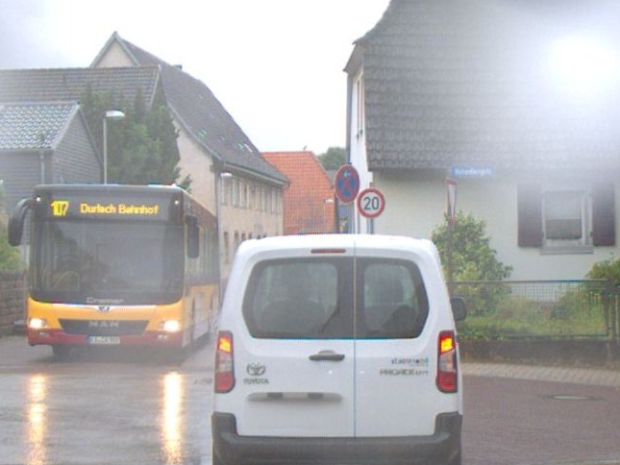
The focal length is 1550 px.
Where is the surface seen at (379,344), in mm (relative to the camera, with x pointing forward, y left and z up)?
(10467, -472, -721)

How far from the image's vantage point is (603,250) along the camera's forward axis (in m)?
32.6

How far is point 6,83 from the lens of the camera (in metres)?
65.3

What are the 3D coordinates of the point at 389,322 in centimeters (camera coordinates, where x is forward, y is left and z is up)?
(1046, -54, -58)

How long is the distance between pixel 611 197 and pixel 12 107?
26.5m

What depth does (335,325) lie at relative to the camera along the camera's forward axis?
10.5 m

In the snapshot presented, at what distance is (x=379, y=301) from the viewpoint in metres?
10.5

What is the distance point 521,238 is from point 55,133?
880 inches

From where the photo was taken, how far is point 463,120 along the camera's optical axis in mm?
33338

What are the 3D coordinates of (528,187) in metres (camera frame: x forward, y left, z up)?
(32.52, -4.59, 0.89)

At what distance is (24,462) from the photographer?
42.3 ft

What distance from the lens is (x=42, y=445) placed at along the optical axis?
13.8 metres

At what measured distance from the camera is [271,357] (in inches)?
414

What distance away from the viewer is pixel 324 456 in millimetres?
10344
